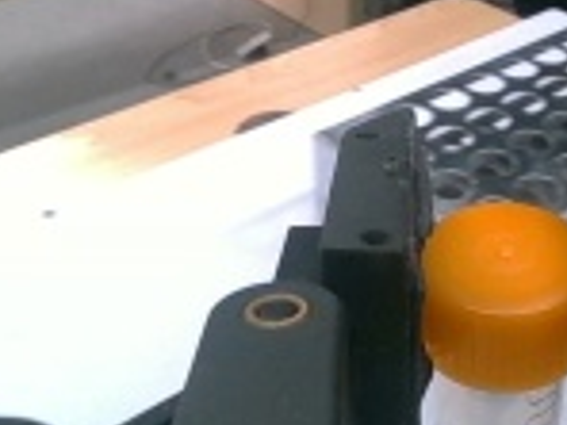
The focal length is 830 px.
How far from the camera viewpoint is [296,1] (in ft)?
7.144

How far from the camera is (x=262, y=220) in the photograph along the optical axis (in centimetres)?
42.3

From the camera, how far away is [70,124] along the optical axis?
6.148ft

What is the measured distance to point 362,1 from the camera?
6.599 feet

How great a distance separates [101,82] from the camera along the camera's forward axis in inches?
79.71

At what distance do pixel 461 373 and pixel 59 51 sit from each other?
219.8 centimetres

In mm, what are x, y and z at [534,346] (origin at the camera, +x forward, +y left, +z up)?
(87, -27, -14)

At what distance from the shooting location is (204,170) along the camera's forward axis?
1.513 feet

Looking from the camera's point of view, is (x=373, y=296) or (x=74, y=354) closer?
(x=373, y=296)

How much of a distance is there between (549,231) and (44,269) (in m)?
0.342

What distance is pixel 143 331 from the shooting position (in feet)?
1.207

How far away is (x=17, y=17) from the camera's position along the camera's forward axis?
235.2cm

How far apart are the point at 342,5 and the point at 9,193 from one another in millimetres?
1619

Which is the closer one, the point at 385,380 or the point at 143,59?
the point at 385,380

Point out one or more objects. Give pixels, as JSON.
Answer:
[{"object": "clear tube", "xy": [507, 289]}]

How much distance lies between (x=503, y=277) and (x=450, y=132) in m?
0.261

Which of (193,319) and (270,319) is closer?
(270,319)

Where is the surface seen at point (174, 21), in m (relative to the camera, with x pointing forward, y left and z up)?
(2.287, 0.285, 0.518)
